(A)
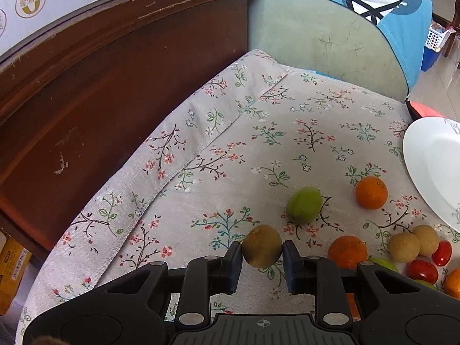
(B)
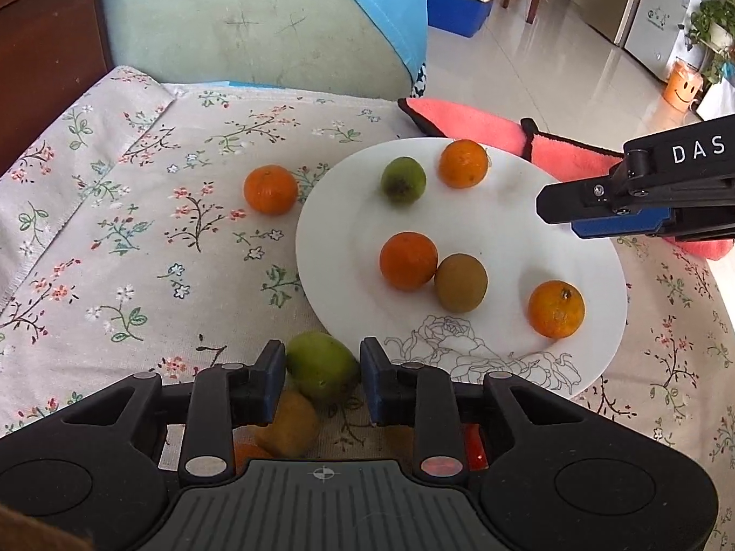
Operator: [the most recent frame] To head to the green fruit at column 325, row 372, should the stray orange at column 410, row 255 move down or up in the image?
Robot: down
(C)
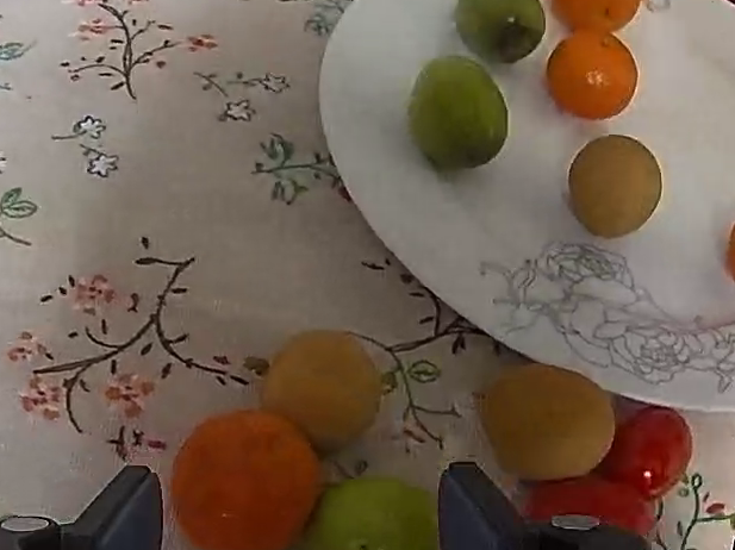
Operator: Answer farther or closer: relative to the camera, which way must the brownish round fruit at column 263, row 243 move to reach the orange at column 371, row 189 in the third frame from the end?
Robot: farther
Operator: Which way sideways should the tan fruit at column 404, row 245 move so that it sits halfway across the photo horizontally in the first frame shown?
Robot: left
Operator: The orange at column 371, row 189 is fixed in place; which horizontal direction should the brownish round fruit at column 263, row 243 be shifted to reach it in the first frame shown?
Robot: right
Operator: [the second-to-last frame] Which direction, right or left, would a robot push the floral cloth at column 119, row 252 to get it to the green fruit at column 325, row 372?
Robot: right
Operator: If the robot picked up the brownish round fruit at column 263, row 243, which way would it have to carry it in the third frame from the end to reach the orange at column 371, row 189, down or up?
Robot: up
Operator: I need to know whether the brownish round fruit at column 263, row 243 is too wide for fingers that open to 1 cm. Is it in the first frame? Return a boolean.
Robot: true
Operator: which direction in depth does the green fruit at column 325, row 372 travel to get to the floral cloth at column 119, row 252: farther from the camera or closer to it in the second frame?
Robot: farther
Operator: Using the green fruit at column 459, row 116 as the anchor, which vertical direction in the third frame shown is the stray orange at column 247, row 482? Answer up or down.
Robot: down
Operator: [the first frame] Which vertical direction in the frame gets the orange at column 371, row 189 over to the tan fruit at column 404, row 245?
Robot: down
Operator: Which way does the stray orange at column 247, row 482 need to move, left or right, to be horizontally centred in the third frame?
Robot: right
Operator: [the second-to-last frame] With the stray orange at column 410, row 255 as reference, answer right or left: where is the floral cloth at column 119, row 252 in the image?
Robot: left
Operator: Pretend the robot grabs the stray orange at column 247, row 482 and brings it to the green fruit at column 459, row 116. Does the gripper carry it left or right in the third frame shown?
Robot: right
